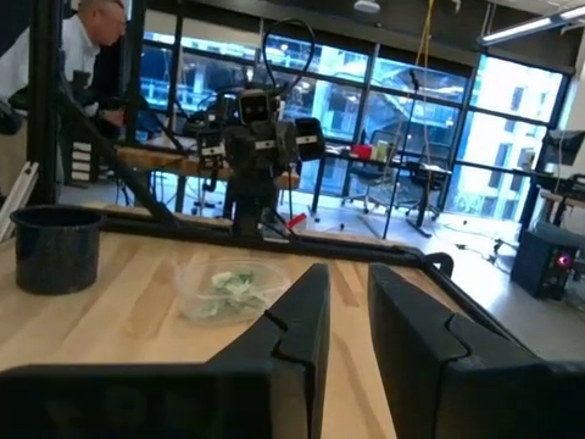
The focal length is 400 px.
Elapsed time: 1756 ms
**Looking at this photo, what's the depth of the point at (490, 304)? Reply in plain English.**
10.0 feet, roughly.

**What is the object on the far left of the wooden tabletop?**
It is a dark, round container, like a pot or cup.

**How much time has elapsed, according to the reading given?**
The elapsed time is 1756 ms.

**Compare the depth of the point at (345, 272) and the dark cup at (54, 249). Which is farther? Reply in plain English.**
The point at (345, 272) sits farther back.

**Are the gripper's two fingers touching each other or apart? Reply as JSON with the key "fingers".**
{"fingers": "apart"}

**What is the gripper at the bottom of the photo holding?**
Nothing

